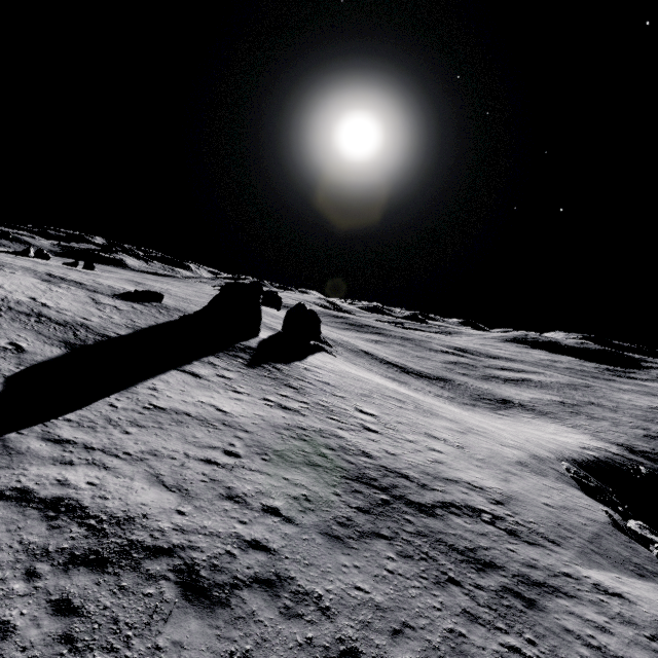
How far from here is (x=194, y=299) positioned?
176ft

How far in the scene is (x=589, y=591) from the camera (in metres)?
10.4

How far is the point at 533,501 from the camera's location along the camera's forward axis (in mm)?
15633

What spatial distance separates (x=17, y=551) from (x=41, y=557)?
537mm

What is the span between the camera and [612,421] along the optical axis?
68.1 metres

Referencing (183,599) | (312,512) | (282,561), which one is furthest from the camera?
(312,512)

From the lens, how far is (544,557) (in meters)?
11.5

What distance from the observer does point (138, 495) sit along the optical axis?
9.66m

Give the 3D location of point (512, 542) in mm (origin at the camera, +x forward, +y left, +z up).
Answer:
(11945, -6663, -7746)

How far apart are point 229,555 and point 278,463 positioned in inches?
190

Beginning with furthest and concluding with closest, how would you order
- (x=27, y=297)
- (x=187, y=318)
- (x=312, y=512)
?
(x=187, y=318)
(x=27, y=297)
(x=312, y=512)

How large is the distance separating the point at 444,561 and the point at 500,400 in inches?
2730

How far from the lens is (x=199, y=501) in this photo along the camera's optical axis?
32.9 feet

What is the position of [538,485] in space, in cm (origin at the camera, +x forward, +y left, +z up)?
(1773, -1128, -845)

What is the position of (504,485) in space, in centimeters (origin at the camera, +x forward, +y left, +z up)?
(1648, -878, -786)

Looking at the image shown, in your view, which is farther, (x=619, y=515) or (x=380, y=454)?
(x=619, y=515)

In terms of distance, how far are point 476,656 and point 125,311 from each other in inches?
1331

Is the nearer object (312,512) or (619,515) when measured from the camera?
(312,512)

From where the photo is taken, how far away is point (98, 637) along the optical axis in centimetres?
597

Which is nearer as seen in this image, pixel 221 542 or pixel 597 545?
pixel 221 542

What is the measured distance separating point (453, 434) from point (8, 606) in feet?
74.7

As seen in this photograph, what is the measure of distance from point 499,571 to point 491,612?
1.87 meters

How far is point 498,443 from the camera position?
24969 millimetres
